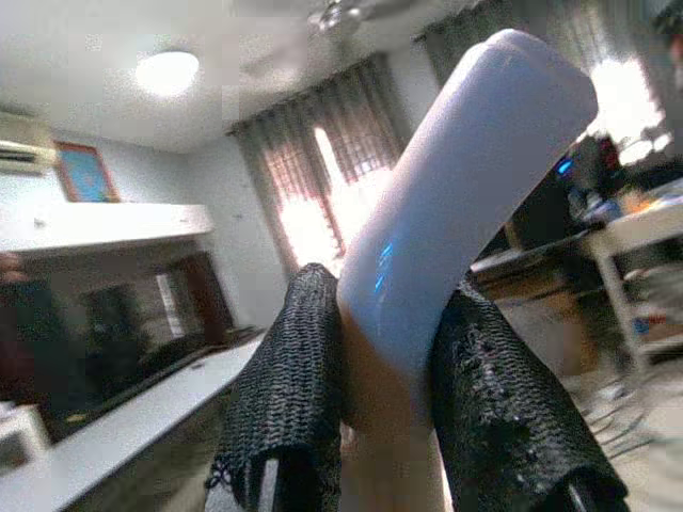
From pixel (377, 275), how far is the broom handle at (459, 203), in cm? about 1.9 cm
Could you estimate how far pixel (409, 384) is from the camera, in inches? about 3.0 in
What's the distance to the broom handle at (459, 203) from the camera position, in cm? about 7.3 cm
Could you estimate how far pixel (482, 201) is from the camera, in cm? about 7.4 cm
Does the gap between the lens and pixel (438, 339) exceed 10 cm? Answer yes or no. no
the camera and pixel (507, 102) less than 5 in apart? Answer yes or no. yes
